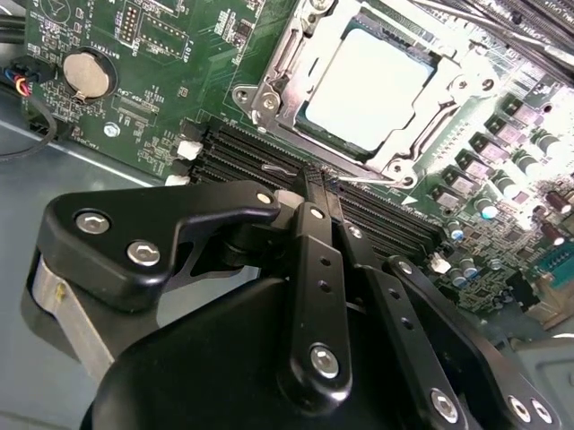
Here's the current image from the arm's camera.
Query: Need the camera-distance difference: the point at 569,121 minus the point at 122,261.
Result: 3.7 in.
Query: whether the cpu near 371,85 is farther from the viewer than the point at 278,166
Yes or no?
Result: No.
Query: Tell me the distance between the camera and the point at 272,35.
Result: 5.9 in.
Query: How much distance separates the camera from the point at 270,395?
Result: 2.4 in.
